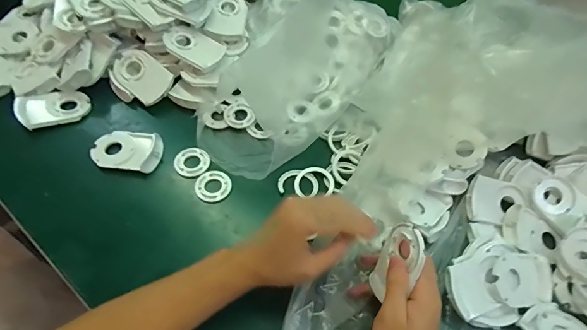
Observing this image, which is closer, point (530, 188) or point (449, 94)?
point (449, 94)

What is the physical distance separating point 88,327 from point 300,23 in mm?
472

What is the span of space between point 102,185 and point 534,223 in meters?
0.542

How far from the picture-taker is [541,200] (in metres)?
0.449

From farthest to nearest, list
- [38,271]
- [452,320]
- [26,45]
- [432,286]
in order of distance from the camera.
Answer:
[38,271]
[26,45]
[452,320]
[432,286]

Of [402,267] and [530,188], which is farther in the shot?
[530,188]

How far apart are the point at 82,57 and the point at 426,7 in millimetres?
531

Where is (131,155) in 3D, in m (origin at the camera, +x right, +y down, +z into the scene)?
(-0.206, -0.012, 0.487)

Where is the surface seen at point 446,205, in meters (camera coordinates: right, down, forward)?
(0.197, 0.052, 0.459)

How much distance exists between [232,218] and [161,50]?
0.926 feet

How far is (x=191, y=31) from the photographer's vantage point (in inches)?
21.94

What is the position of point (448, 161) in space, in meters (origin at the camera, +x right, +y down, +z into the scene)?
(0.207, -0.005, 0.476)

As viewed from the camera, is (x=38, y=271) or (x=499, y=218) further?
(x=38, y=271)

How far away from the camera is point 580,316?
404 mm

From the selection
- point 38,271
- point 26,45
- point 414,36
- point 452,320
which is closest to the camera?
point 452,320

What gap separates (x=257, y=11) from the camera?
0.594 meters

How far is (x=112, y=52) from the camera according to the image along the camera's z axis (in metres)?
0.552

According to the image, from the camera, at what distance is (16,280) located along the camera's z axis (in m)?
0.919

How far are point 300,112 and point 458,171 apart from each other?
0.233 metres

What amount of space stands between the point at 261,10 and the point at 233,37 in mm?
72

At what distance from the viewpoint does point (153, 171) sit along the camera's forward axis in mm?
487

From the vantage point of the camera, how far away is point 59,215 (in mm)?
439

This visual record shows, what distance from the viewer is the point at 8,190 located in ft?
1.472
